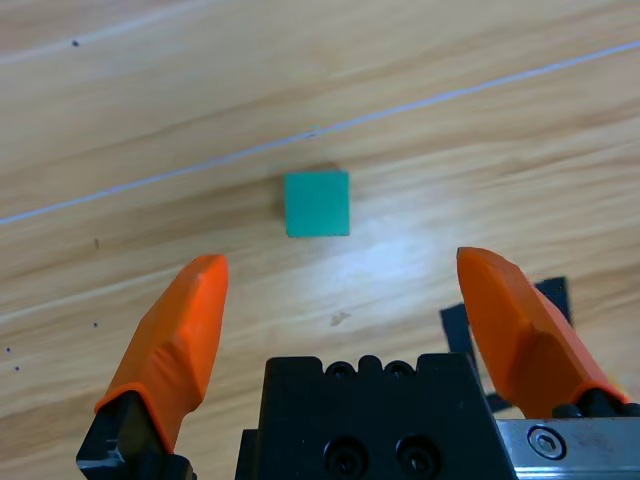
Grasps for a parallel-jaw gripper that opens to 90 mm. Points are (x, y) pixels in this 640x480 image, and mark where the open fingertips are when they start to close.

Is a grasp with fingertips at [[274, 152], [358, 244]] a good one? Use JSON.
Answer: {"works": true}

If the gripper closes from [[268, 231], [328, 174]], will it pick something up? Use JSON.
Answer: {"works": false, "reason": "finger_hits_object"}

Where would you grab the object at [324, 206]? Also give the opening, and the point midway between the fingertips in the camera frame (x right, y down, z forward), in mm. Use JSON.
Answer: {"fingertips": [[270, 201], [359, 200]], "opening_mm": 62, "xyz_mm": [-2, -29, 273]}

